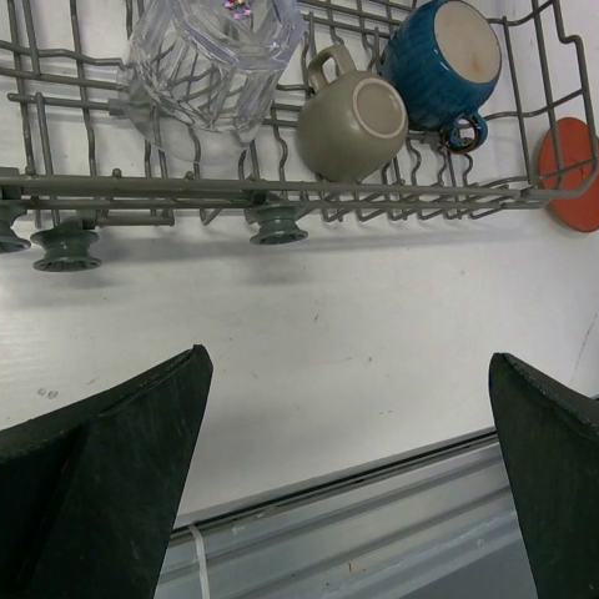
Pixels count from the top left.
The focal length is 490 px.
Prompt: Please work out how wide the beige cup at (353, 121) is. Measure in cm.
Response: It measures about 6.5 centimetres.

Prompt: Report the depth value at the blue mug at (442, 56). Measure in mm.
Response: Approximately 333 millimetres.

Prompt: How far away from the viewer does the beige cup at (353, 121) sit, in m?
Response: It's roughly 0.301 metres from the lens.

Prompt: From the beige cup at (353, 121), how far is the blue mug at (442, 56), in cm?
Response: About 8.8 centimetres.

